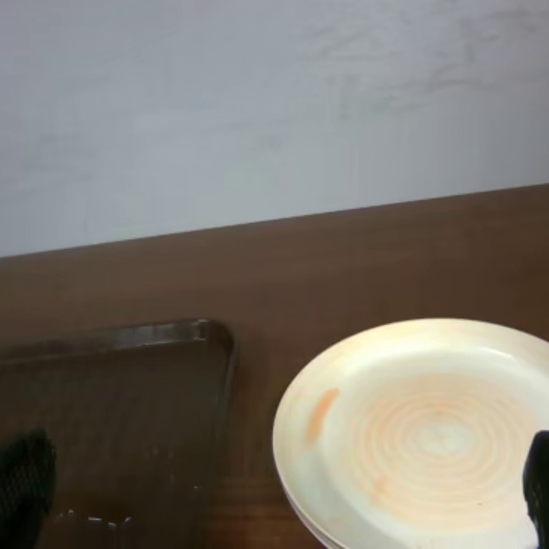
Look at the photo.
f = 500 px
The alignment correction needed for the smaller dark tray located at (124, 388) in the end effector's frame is 13.0 centimeters to the left and 17.3 centimeters down.
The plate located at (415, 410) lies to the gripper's right.
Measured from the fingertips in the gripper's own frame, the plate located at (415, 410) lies 7.8 centimeters to the right, 13.3 centimeters down and 17.1 centimeters forward.
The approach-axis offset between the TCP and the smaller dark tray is 24.3 centimeters.
